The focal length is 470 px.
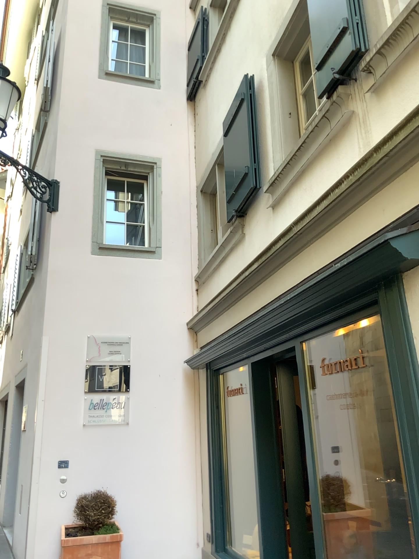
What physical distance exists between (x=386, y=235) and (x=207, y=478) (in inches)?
149

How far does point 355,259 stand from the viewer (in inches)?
86.7

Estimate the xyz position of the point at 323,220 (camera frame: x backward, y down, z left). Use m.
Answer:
(-2.76, -0.34, -0.67)

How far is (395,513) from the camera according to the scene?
2.20 m

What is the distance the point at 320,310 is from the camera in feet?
9.18

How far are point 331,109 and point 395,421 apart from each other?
1811mm

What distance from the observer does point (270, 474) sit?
399cm

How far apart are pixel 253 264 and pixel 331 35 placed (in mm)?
1678

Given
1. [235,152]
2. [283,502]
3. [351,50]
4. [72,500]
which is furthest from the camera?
[72,500]

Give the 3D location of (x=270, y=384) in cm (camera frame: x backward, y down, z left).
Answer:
(-416, 95, -54)

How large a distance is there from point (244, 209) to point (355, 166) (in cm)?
184

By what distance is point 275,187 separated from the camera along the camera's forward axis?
362 centimetres

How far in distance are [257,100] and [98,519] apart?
411 cm

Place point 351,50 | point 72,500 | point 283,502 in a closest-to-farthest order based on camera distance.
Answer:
point 351,50
point 283,502
point 72,500

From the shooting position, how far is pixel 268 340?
355 cm

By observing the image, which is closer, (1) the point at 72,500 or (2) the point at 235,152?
(2) the point at 235,152

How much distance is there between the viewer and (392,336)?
2.17 meters

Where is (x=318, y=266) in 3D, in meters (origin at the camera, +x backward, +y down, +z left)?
(-2.89, -0.07, -0.67)

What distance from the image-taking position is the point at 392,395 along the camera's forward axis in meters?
2.16

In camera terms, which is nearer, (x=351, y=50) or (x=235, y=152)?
(x=351, y=50)

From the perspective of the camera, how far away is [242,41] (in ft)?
15.8

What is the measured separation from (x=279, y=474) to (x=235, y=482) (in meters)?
0.99
